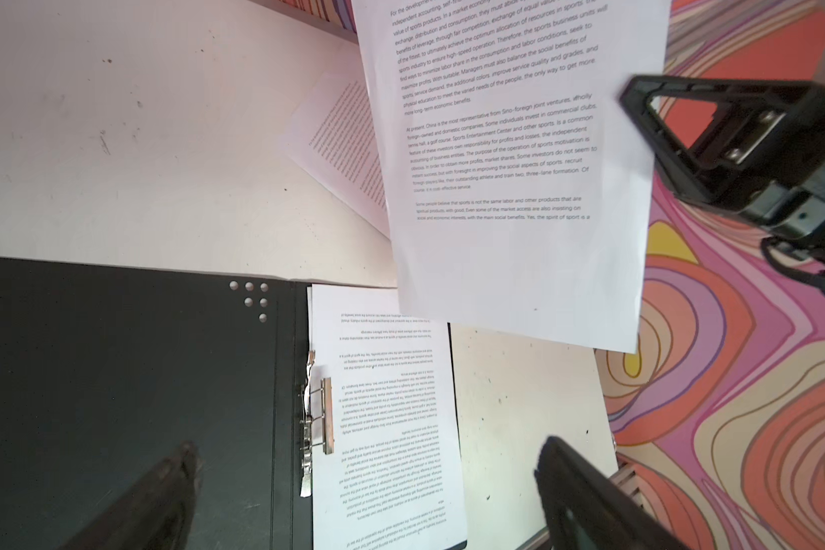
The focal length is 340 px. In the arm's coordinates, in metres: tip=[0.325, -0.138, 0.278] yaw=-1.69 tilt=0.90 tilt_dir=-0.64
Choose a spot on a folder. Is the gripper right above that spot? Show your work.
Folder: at (118, 391)
Going straight down, the gripper lands at: (210, 402)
Error right in the picture ≈ -0.071 m
Error up in the picture ≈ 0.011 m
Picture right, in the arm's axes = (cos(yaw), sin(yaw)) = (cos(-1.69), sin(-1.69)) = (-0.119, -0.993)
Picture up, in the arm's axes = (-sin(yaw), cos(yaw)) = (0.993, -0.119)
Move = error right × picture right + error up × picture up = -0.071 × (-0.119, -0.993) + 0.011 × (0.993, -0.119) = (0.019, 0.069) m
Goal = tip + move = (0.325, -0.138) + (0.019, 0.069) = (0.344, -0.069) m
Length of the move = √(0.019² + 0.069²) = 0.072 m
Lined up (within 0.02 m)? 0.072 ≥ 0.02, so no
